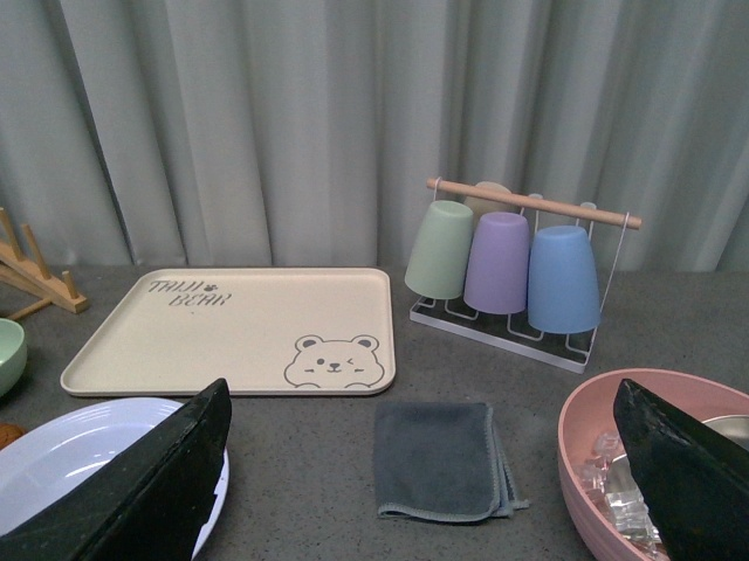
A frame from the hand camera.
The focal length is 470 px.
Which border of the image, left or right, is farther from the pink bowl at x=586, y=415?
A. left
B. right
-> A
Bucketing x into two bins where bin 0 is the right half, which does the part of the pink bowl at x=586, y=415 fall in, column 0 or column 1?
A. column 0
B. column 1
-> A
